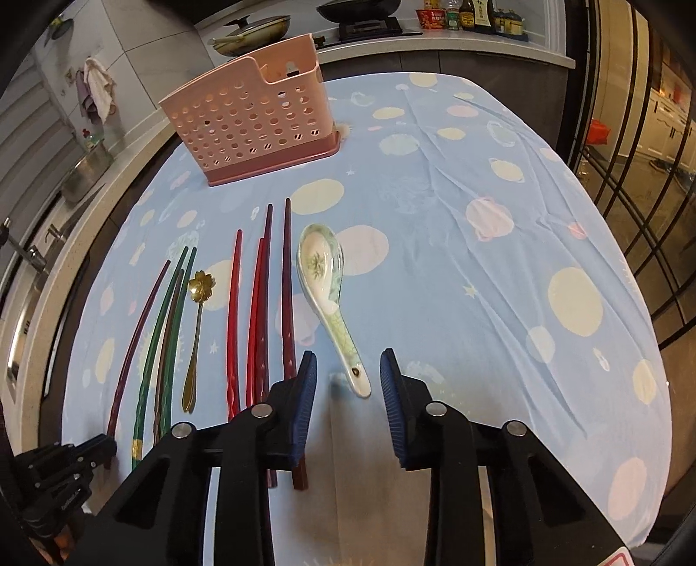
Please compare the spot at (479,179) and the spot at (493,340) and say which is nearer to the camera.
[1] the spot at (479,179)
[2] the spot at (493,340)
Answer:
2
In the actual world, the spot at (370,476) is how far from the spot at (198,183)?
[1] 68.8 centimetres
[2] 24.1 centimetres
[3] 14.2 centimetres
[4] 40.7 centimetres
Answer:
4
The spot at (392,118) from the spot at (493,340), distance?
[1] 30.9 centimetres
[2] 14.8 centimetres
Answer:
1
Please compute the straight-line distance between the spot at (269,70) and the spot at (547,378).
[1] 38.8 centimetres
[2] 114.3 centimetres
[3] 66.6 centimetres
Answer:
1
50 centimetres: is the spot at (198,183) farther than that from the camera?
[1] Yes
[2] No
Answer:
2
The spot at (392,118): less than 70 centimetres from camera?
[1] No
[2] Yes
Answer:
2
